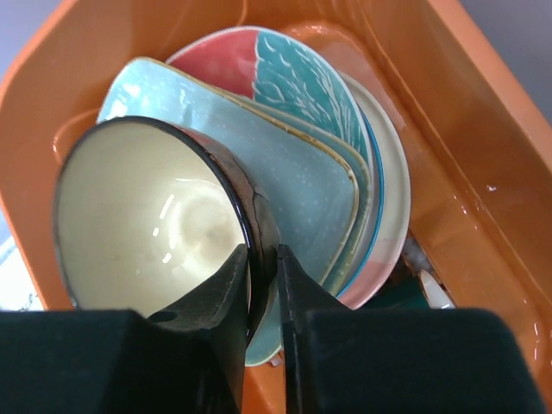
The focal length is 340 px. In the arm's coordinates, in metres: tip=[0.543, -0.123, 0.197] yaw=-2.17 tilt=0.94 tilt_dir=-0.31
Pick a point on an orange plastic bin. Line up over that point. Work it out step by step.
Orange plastic bin: at (476, 138)
Spot straight below the gripper: (335, 233)
Offset right in the image ≈ 0.092 m
Offset up in the image ≈ 0.053 m
Image right, in the arm's axes = (cos(yaw), sin(yaw)) = (cos(-2.17), sin(-2.17)) = (-0.564, -0.826)
Image up, in the arm's axes = (-sin(yaw), cos(yaw)) = (0.826, -0.564)
Move = offset right × image right + offset up × image up = 0.092 × (-0.564, -0.826) + 0.053 × (0.826, -0.564) = (-0.008, -0.106) m
Goal = tip + move = (0.543, -0.123) + (-0.008, -0.106) = (0.535, -0.229) m
Length of the move = √((-0.008)² + (-0.106)²) = 0.106 m
Lined up before the move (within 0.02 m)? 0.106 ≥ 0.02, so no
